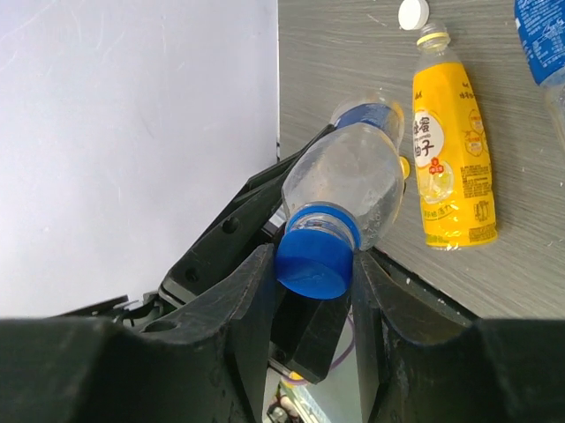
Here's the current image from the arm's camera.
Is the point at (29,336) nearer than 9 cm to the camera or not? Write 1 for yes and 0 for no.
1
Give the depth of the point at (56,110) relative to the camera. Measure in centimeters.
61.6 cm.
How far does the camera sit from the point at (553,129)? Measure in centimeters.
29.5 cm.
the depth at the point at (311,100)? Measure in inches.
24.1 in.
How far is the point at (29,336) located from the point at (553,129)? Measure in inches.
14.4 in.
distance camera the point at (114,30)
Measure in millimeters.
611 mm.
